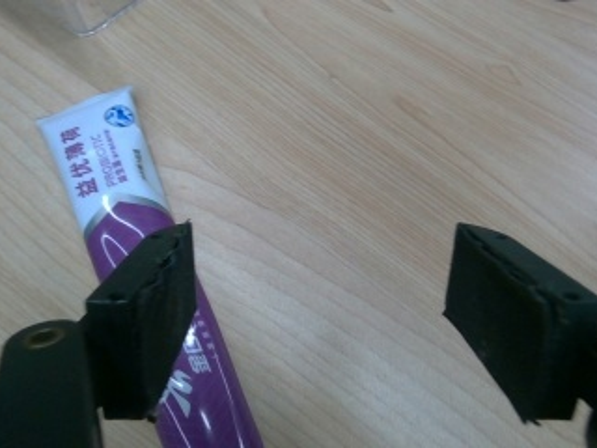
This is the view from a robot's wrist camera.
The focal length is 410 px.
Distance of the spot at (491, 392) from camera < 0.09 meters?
no
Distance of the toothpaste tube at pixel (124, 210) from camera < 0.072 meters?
no
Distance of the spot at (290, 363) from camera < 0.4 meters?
yes
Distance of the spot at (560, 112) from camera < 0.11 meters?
no
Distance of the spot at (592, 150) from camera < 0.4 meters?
yes
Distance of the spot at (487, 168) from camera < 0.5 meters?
yes
